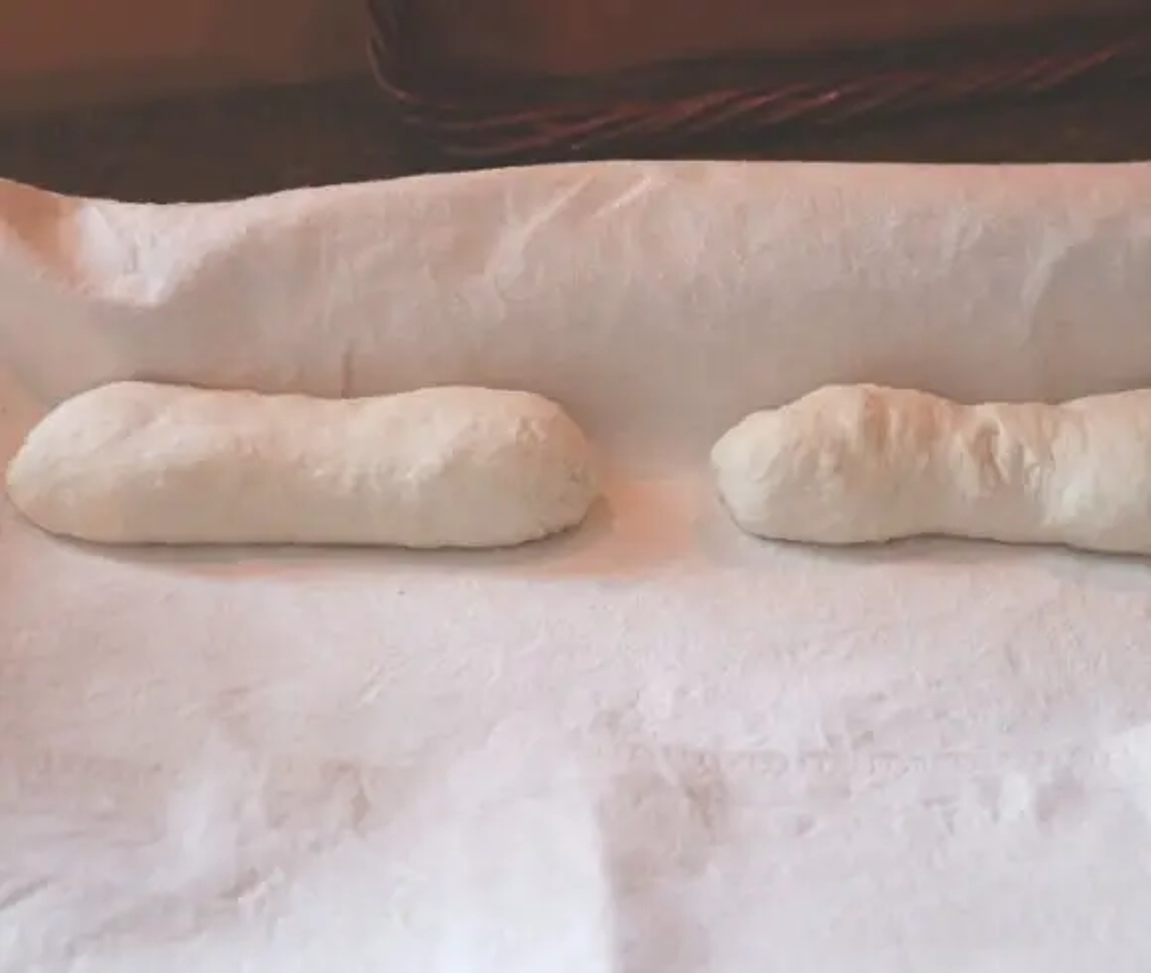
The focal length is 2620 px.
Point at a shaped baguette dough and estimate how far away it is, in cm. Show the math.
Pixel: (302, 469)
Edges: (8, 469), (592, 469)
Span in pixels = 592 - 8 = 584 px
Actual span ≈ 23.5 cm
Distance from the camera = focal length · actual span / span in pixels = 2620 · 23.5 / 584 = 105.4 cm
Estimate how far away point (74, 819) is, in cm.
99.3
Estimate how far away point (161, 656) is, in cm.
103.6
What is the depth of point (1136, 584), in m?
1.070
